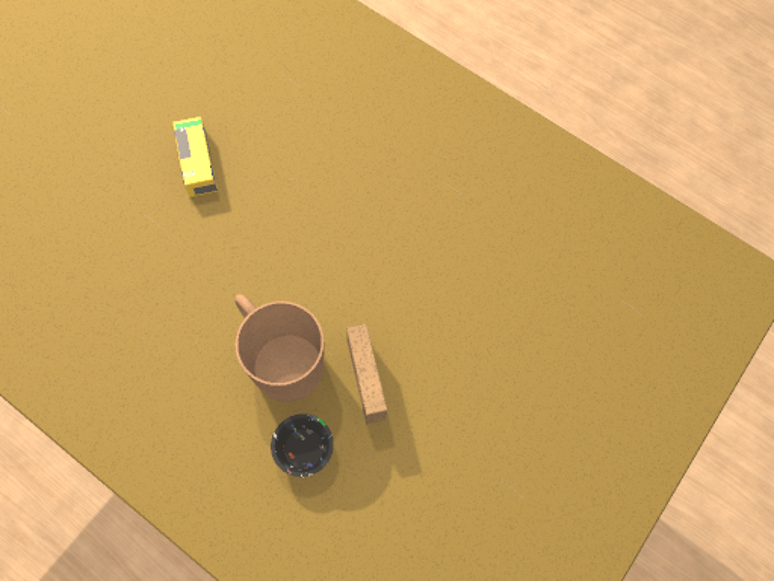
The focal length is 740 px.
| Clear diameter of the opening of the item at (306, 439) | 0.05 meters |
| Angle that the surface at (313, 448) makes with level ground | 1° |
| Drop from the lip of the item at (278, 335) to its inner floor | 0.08 meters |
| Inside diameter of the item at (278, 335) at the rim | 0.07 meters |
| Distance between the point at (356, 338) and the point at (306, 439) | 0.11 meters |
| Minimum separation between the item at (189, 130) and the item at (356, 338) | 0.22 meters |
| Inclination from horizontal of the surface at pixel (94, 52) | 0° |
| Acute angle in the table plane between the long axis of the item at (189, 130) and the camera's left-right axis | 75° |
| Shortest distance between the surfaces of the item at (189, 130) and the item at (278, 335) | 0.15 meters |
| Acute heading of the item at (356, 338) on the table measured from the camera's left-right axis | 76° |
